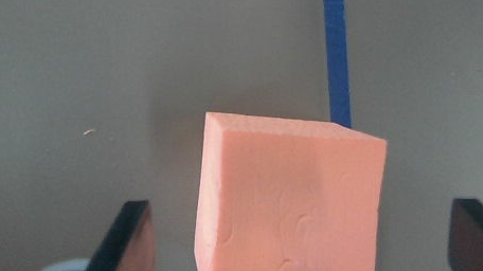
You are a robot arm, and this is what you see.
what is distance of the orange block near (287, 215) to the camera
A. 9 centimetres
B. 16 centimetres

B

